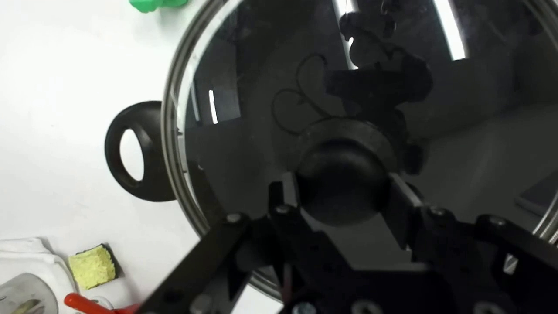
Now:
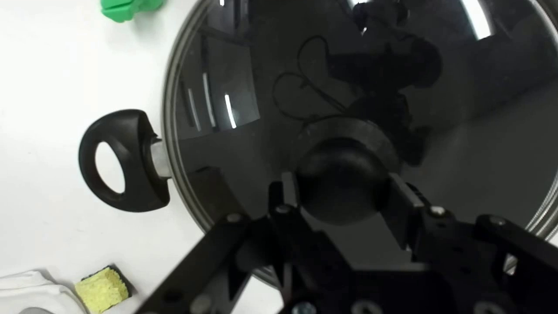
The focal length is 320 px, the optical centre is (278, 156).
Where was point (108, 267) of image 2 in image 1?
[101, 246]
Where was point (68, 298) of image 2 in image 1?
[60, 269]
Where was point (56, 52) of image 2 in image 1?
[89, 37]
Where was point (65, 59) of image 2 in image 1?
[95, 43]
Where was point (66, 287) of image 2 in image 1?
[61, 258]
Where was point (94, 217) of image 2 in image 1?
[97, 195]
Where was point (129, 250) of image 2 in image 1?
[123, 232]
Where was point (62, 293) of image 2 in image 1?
[56, 263]
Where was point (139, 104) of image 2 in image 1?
[153, 93]
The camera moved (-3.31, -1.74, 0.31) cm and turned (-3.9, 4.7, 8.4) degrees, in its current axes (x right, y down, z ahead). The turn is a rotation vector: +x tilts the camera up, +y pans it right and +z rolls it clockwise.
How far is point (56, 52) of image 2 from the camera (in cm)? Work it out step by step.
In image 1: (89, 37)
Lens distortion: small
Corrected for the turn = (89, 37) rotated by (3.9, -4.7, -8.4) degrees = (27, 38)
Disparity in x = 27 - 56 = -29 px
Pixels from centre = 27 - 278 = -251 px
Depth = (focal length * move right - pixels from centre * move ahead) / disparity = (320 * (-3.31) - (-251) * 0.31) / (-29) = (-1059.2 - (-77.81)) / (-29) = -981.39 / (-29) = 33.8 cm
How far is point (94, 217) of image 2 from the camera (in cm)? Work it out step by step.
In image 1: (97, 195)
Lens distortion: small
Corrected for the turn = (97, 195) rotated by (3.9, -4.7, -8.4) degrees = (69, 204)
Disparity in x = 69 - 94 = -25 px
Pixels from centre = 69 - 278 = -209 px
Depth = (focal length * move right - pixels from centre * move ahead) / disparity = (320 * (-3.31) - (-209) * 0.31) / (-25) = (-1059.2 - (-64.79)) / (-25) = -994.41 / (-25) = 39.8 cm
